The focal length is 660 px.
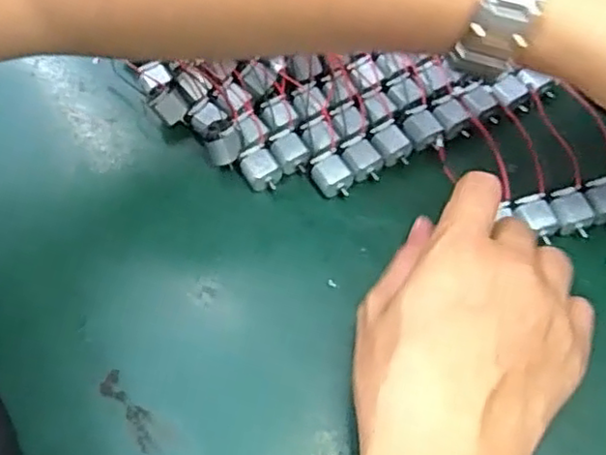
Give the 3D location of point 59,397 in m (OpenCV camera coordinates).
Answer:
(-0.120, 0.084, 0.316)

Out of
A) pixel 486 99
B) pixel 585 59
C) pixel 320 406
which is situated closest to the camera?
pixel 585 59

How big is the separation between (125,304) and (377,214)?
0.147m

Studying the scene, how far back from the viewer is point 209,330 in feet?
1.110

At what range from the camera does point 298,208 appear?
1.223 ft

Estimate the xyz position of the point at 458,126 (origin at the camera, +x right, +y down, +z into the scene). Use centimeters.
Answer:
(8.9, -5.8, 38.1)

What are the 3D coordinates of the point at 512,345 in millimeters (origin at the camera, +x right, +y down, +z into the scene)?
(80, 45, 257)

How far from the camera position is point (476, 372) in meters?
0.249

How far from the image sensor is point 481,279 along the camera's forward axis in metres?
0.264

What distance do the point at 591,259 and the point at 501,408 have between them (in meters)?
0.138

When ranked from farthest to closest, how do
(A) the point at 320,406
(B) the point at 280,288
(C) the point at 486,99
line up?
(C) the point at 486,99 > (B) the point at 280,288 > (A) the point at 320,406

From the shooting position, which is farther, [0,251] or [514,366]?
[0,251]

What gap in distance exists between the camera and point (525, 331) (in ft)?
0.857

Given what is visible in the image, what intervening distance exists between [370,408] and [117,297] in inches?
6.34

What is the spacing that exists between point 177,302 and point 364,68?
0.178m

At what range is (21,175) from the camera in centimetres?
40.1

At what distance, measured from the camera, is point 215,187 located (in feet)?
1.252

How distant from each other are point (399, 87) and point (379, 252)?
0.104 meters

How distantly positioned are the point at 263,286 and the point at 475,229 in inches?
4.72

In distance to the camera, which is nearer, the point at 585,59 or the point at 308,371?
the point at 585,59

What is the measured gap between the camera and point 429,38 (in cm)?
26.4

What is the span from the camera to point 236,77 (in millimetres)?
391
